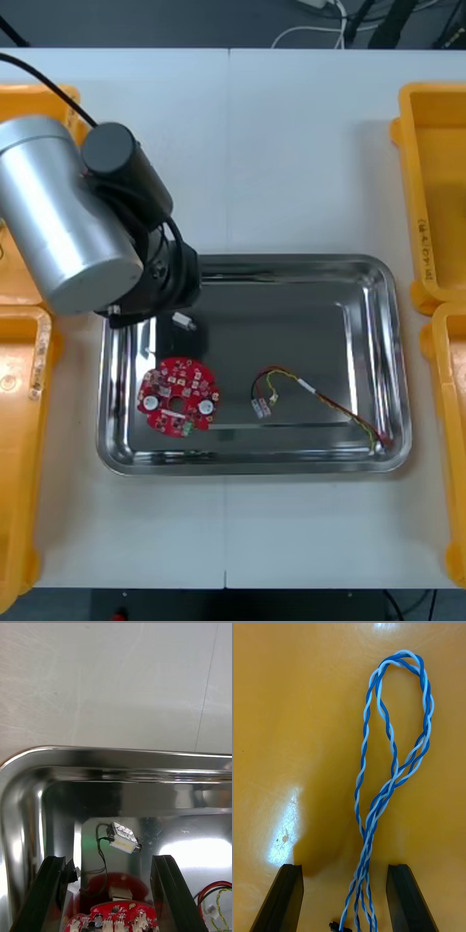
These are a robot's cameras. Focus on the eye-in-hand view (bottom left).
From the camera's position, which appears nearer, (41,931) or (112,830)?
(41,931)

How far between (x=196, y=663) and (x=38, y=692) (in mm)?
113

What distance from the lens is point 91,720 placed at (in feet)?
0.439

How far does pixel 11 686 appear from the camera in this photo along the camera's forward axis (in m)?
0.121

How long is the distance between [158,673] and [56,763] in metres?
0.095

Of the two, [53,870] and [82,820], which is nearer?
[53,870]

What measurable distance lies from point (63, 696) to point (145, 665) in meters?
0.060

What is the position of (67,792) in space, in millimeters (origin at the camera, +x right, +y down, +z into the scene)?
(-33, 15, 142)

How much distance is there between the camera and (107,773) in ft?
0.461

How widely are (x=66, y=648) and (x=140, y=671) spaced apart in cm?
5.1

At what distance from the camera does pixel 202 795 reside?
162 mm

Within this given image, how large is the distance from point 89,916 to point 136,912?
0.134 feet

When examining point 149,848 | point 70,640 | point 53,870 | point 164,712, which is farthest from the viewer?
point 149,848

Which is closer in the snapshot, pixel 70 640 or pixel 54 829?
pixel 70 640

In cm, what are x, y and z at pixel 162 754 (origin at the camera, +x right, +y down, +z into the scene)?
(3.1, -1.1, 11.3)

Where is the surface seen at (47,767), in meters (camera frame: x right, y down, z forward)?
(-0.036, -0.003, 0.107)

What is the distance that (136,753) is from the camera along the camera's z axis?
110mm

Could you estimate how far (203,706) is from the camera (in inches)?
5.69

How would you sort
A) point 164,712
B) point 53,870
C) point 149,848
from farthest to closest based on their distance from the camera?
1. point 149,848
2. point 164,712
3. point 53,870

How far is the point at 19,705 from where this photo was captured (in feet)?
0.408

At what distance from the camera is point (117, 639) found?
4.87 inches

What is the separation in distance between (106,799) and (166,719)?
3.00 inches

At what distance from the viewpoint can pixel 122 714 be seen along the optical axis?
5.36 inches
